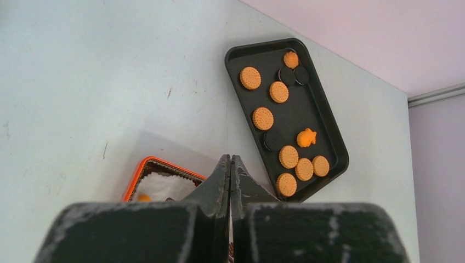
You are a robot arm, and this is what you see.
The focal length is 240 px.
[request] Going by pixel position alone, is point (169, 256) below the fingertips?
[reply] yes
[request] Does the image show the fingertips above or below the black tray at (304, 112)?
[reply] below
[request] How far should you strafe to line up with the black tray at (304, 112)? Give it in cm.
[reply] right 17.1
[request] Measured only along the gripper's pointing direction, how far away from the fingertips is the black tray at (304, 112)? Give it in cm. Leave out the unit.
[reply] 31.1
